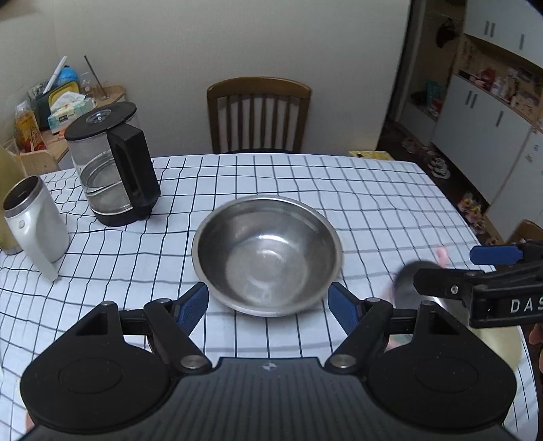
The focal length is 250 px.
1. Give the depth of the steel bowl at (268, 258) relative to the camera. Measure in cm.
36.3 cm
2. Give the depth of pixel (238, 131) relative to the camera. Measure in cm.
111.5 cm
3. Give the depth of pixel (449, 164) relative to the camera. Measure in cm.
198.0 cm
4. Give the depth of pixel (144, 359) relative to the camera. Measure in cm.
5.5 cm
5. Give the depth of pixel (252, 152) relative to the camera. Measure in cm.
115.2 cm
